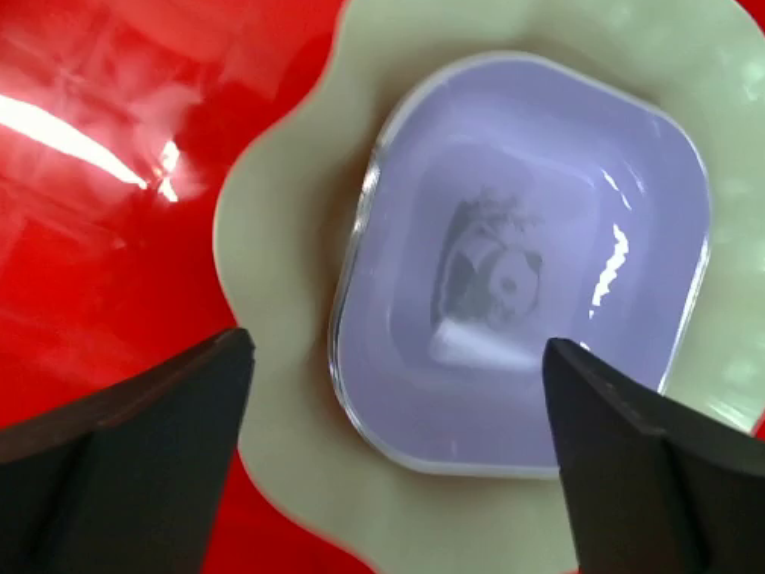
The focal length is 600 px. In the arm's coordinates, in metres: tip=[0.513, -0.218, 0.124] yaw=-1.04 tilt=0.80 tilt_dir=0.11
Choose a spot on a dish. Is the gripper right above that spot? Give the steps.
Dish: pixel (533, 209)
Going straight down, the gripper lands at: (348, 311)
Offset right in the image ≈ 0.085 m
Offset up in the image ≈ 0.028 m
Image right, in the arm's axes = (cos(yaw), sin(yaw)) = (cos(-1.04), sin(-1.04)) = (0.506, -0.862)
Image up, in the arm's axes = (-sin(yaw), cos(yaw)) = (0.862, 0.506)
Move = offset right × image right + offset up × image up = 0.085 × (0.506, -0.862) + 0.028 × (0.862, 0.506) = (0.067, -0.059) m
Goal = tip + move = (0.513, -0.218) + (0.067, -0.059) = (0.580, -0.277) m
Distance to move = √(0.067² + (-0.059)²) = 0.089 m
Lined up (within 0.02 m)? 0.089 ≥ 0.02, so no
